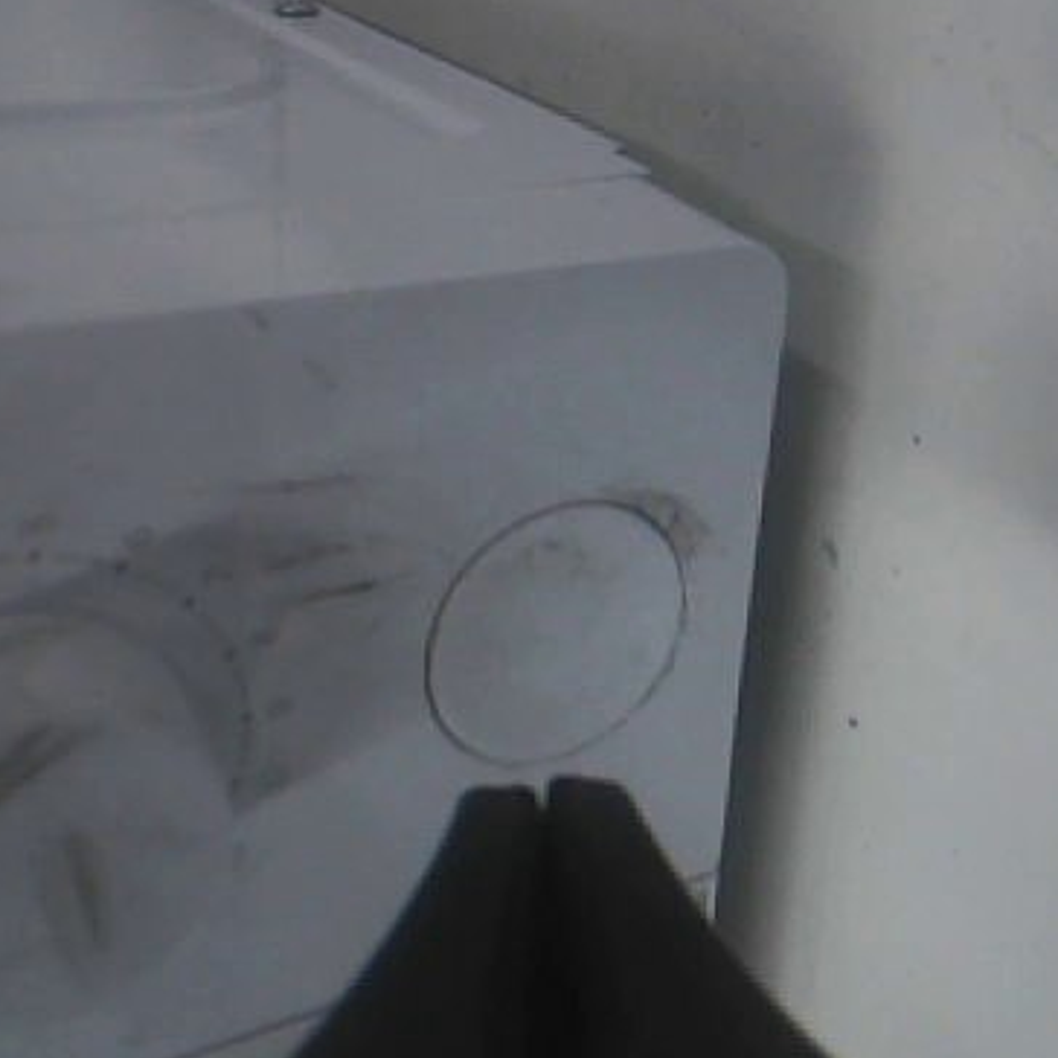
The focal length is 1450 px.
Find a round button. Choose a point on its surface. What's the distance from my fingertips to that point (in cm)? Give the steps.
Where the fingertips would meet: pixel (536, 892), depth ≈ 12.0 cm
Round button: pixel (556, 629), depth ≈ 17.3 cm
Forward = object depth − fingertip depth = 17.3 − 12.0 = 5.3 cm
Right of the fingertips ≈ 0.2 cm
Down from the fingertips ≈ -1.8 cm
Distance = √(forward² + right² + down²) = √(5.3² + 0.2² + (-1.8)²) = 5.6 cm
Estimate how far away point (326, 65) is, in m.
0.25
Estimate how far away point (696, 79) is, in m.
0.21
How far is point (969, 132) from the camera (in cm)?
16.6
